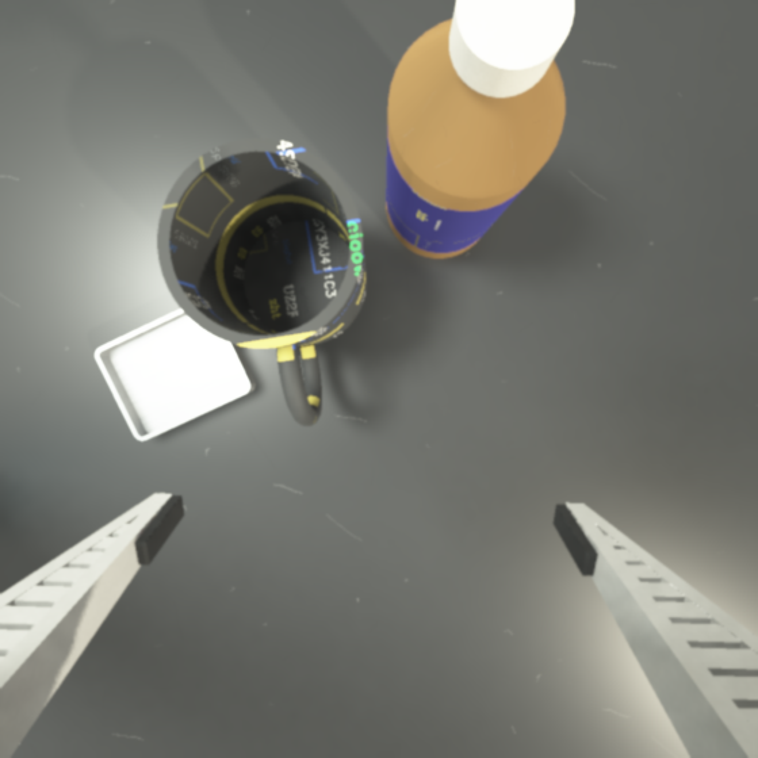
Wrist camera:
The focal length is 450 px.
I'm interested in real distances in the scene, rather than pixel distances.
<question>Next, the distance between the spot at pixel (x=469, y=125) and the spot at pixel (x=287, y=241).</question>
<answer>15.1cm</answer>
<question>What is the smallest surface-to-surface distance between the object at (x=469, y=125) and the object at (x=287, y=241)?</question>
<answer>2.1cm</answer>
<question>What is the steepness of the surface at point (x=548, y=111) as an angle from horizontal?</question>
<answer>58°</answer>
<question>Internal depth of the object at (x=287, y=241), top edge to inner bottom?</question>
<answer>9.0cm</answer>
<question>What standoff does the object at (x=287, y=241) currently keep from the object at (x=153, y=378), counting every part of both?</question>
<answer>1.3cm</answer>
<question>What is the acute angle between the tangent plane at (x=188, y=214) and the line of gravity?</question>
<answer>1°</answer>
